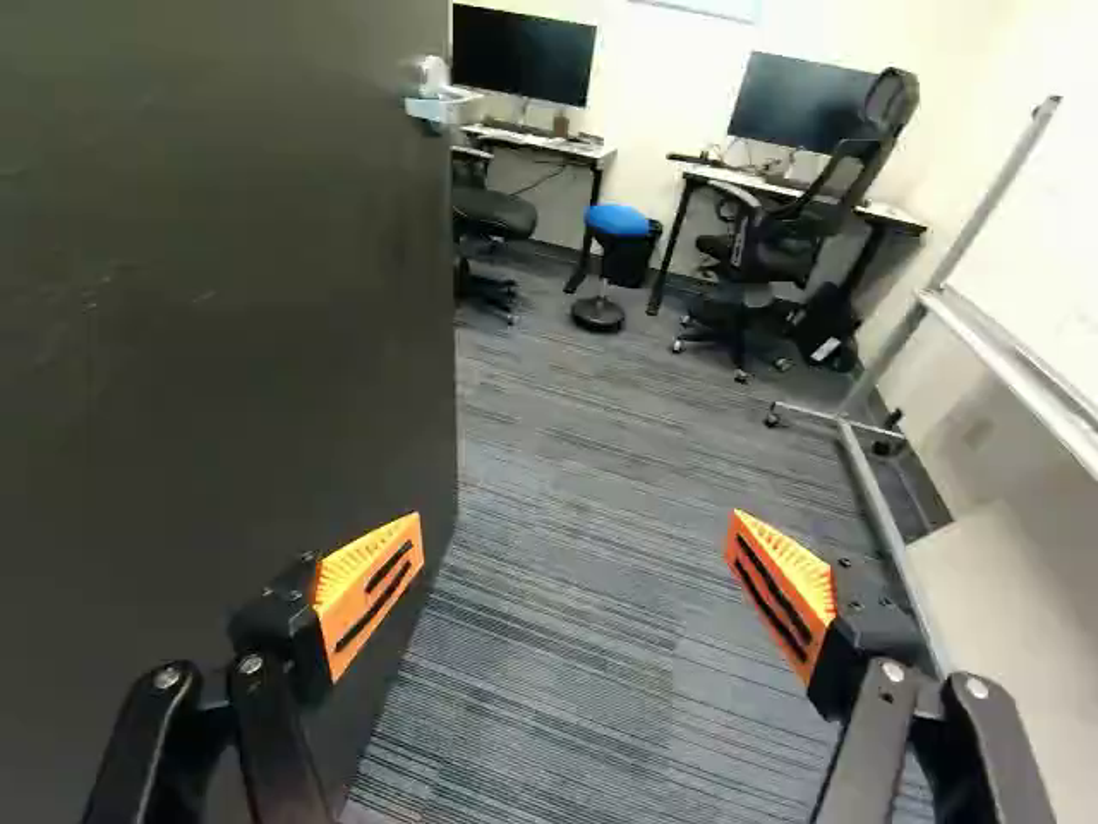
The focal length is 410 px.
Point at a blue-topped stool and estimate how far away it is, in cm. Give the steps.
Pixel: (618, 220)
Edges: (602, 329), (621, 206)
Span in the image = √((621 - 602)² + (329 - 206)²) = 124 px
Real span ≈ 58.9 cm
Distance from the camera = focal length × real span / span in the image = 410 × 58.9 / 124 = 194.8 cm
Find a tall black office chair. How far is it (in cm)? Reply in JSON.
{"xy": [841, 172], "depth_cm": 158.2}
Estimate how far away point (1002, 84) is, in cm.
164.5
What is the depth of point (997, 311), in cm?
107.7
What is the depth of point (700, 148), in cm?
240.7
